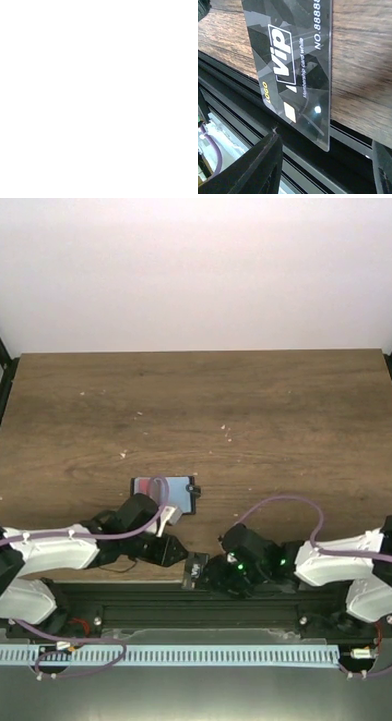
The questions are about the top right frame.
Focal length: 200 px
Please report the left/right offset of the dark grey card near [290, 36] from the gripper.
15 mm to the left
